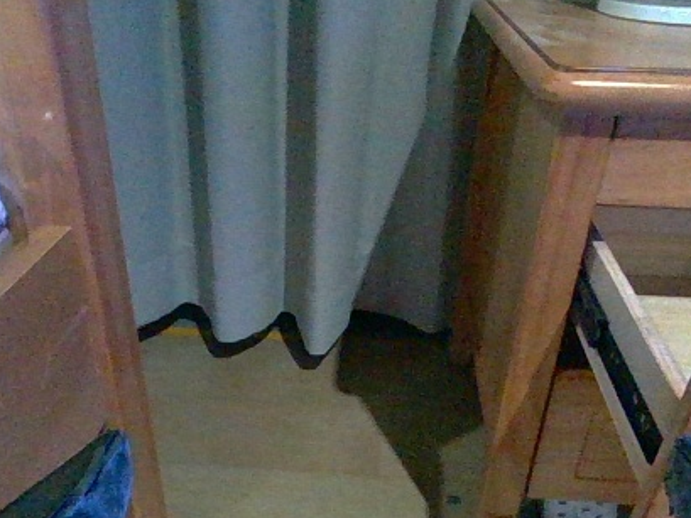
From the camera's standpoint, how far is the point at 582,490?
0.645 metres

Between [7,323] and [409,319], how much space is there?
712 millimetres

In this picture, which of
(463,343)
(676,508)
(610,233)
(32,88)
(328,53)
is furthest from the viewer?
(463,343)

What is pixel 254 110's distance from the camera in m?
0.809

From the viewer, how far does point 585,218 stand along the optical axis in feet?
1.641

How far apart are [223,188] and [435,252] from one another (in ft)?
0.995

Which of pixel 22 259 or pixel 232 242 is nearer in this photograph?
pixel 22 259

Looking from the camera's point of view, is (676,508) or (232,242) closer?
(676,508)

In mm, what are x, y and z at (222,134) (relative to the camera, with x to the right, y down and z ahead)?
(-147, -147, 816)

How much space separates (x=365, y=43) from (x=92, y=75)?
37.5cm

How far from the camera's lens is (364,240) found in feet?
3.105

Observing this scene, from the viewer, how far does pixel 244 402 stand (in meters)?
0.886

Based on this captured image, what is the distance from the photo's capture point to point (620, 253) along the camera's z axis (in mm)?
525

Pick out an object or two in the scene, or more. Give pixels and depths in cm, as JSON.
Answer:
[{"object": "nightstand", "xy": [539, 242], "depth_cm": 51.1}]

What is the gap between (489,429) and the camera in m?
0.644

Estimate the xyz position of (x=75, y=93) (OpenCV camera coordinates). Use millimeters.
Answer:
(-171, -104, 432)

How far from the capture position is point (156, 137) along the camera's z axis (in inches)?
32.88

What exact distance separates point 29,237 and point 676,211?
1.505 feet
